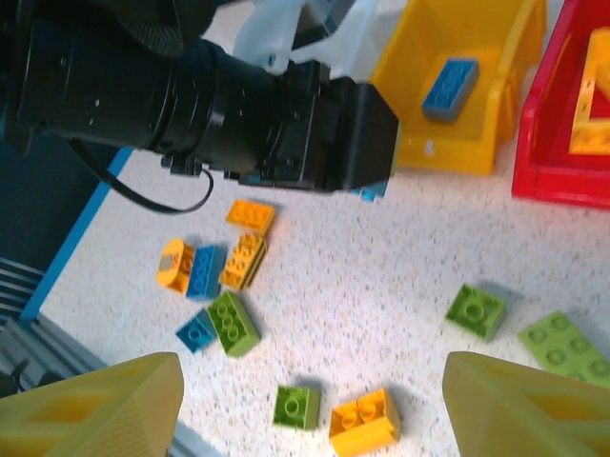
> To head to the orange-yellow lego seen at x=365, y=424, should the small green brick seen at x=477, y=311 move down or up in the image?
down
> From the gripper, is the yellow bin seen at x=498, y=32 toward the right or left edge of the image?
right
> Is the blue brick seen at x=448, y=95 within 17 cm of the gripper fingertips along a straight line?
no
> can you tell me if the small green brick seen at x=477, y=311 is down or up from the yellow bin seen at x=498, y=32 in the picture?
down
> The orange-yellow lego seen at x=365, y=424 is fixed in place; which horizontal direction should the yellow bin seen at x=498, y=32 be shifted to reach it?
left
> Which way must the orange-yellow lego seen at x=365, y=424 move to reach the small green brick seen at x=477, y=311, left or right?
right
